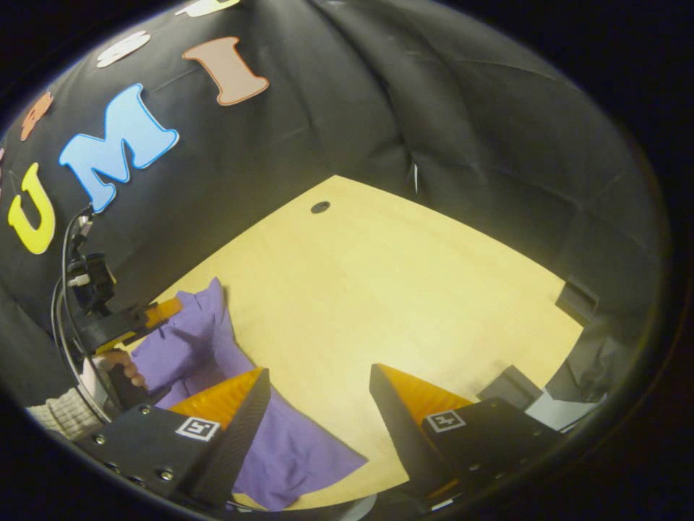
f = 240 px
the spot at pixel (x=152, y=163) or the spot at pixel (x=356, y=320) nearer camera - the spot at pixel (x=356, y=320)
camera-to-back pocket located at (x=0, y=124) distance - not visible
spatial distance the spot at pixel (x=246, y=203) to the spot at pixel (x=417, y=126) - 55.2 cm
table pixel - (x=399, y=289)
